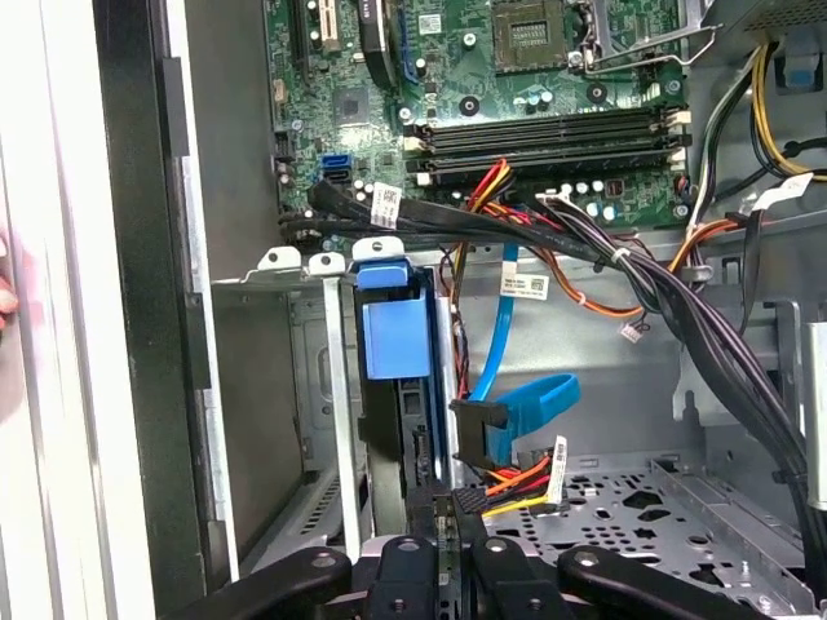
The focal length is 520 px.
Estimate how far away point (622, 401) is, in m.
0.323
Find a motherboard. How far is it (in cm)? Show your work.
Pixel: (408, 96)
Edges: (273, 114), (686, 114)
Span in the image = 686 − 273 = 413 px
Physical span ≈ 23.8 cm
Distance from the camera = focal length × physical span ÷ span in the image = 520 × 23.8 ÷ 413 = 30.0 cm
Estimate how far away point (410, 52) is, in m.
0.304
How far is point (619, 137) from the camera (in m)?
0.293
